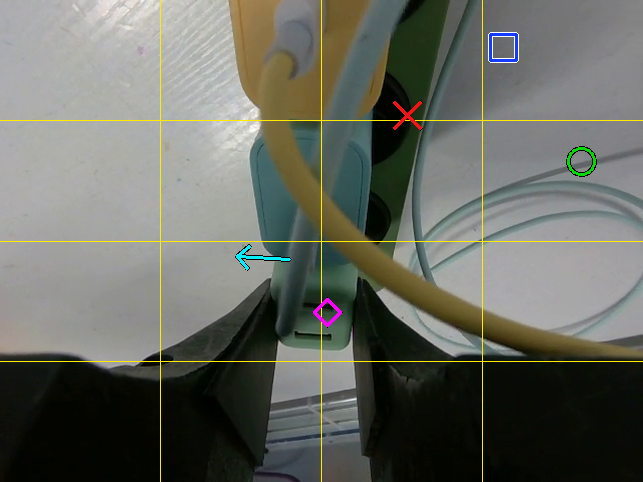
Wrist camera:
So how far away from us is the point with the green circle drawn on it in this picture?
15.6 cm
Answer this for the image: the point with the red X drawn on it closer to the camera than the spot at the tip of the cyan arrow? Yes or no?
yes
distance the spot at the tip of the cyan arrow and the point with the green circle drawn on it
16.7 cm
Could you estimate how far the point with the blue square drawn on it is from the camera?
12.8 cm
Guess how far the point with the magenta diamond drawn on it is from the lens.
12.7 cm
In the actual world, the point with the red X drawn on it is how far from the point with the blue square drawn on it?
4.5 cm
